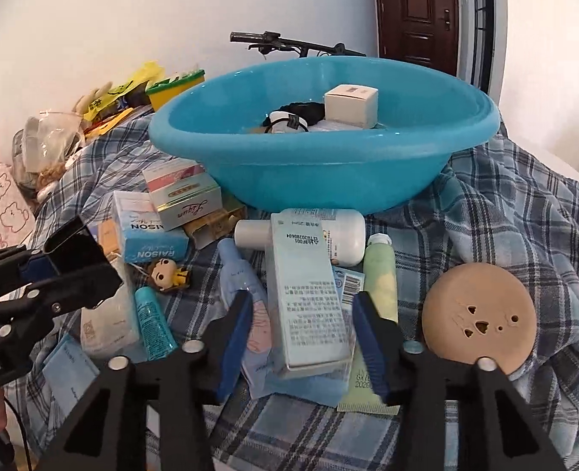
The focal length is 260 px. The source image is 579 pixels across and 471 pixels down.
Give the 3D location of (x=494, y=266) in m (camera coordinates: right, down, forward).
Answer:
(0.135, 0.022, 0.132)

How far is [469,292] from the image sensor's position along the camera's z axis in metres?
0.13

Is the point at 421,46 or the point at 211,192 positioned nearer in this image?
the point at 211,192

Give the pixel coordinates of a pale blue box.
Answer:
(305,294)

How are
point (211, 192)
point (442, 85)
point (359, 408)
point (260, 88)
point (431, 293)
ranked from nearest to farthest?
1. point (359, 408)
2. point (431, 293)
3. point (211, 192)
4. point (442, 85)
5. point (260, 88)

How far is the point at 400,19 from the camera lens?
8.236ft

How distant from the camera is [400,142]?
0.11 m

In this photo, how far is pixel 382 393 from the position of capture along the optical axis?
0.213 feet

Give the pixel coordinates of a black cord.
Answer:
(297, 110)

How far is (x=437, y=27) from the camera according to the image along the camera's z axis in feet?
7.62

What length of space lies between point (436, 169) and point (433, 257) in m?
0.07

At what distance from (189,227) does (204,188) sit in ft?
0.11

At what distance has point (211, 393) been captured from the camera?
2.48 inches

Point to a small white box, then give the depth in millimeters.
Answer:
[351, 105], 288 millimeters

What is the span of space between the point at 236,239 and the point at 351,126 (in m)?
0.21

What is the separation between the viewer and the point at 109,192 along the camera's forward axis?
295 millimetres

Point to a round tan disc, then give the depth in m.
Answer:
(478, 320), 0.115 m

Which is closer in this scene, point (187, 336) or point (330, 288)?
point (330, 288)

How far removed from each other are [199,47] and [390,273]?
43.57 inches

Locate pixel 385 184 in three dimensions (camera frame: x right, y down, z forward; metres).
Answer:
(0.062, -0.033, 0.161)

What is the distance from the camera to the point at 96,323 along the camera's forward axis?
0.14 m

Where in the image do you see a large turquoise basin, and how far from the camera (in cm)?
(322, 175), 15.0 cm
